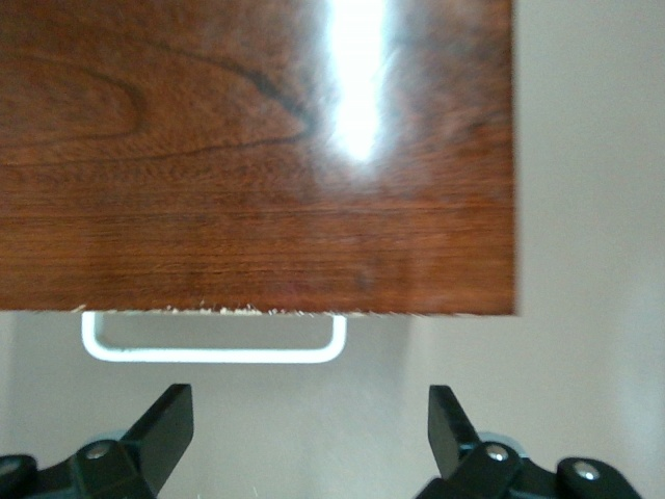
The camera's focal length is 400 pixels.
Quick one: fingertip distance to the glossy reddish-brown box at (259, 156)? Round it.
About 0.13 m straight-line.
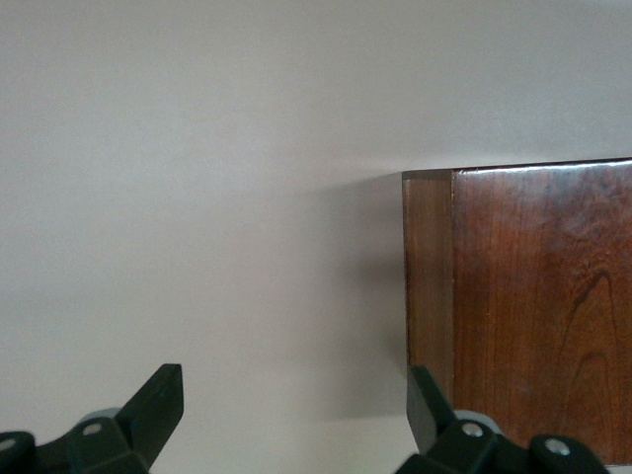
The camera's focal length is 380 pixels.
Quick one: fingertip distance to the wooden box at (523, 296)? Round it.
About 0.32 m straight-line.
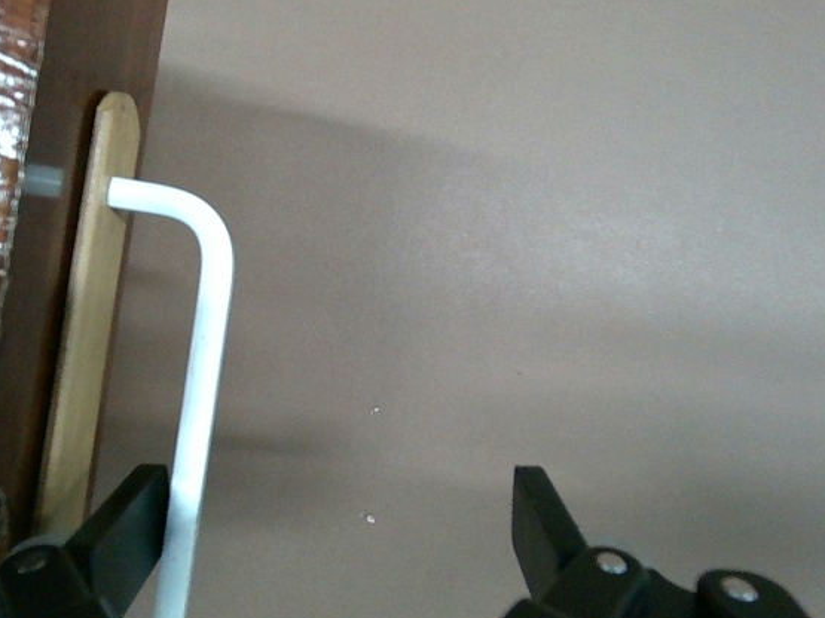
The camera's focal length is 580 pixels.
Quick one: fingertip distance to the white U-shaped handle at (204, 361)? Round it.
About 0.06 m straight-line.
